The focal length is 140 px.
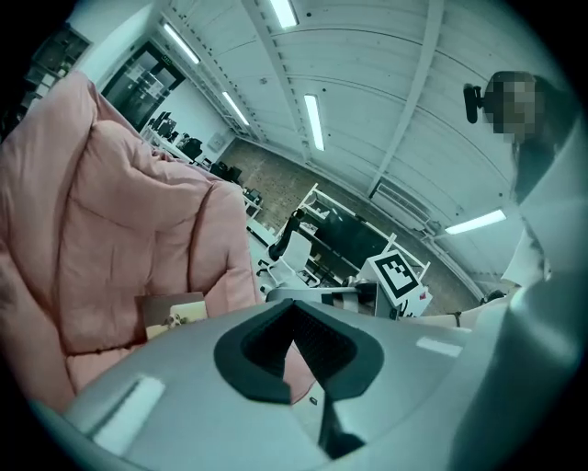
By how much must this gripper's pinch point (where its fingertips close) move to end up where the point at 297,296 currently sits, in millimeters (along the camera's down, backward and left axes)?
(21, -42, 3)

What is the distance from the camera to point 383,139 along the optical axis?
189.0 centimetres

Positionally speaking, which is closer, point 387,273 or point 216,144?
point 387,273

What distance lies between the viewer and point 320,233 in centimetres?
294.3

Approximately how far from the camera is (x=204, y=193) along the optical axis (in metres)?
0.419

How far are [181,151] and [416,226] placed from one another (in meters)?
5.605

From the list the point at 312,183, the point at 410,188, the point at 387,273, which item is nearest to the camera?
the point at 387,273

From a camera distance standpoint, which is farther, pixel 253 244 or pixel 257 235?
pixel 257 235

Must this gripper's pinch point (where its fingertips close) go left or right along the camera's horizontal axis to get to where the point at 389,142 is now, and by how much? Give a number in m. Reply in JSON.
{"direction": "right", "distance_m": 1.639}

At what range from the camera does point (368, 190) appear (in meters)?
3.204

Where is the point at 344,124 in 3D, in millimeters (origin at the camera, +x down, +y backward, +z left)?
(-2048, -2171, -974)

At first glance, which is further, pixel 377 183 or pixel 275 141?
pixel 275 141

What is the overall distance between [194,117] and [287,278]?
5726 millimetres

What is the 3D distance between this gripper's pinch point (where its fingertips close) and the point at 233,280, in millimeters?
365

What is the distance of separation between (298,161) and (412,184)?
3.199 m

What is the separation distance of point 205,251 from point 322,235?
268.4 centimetres

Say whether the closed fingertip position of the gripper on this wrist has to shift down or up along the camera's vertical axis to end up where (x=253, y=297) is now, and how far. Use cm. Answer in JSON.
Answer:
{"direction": "down", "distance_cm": 15.6}

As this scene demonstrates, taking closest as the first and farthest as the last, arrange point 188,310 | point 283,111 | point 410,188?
point 188,310 → point 410,188 → point 283,111

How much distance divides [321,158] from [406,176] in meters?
2.374

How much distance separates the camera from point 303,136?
2.973 metres

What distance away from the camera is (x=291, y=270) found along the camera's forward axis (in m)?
1.355

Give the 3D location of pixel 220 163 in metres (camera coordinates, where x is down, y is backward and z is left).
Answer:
(-2.067, -3.651, 2.145)

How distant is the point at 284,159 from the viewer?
14.353ft

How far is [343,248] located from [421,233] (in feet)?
7.476

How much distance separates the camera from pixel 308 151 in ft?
12.239

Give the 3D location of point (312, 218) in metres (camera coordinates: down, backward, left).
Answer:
(-0.375, -3.702, -0.539)

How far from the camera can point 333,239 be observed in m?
2.862
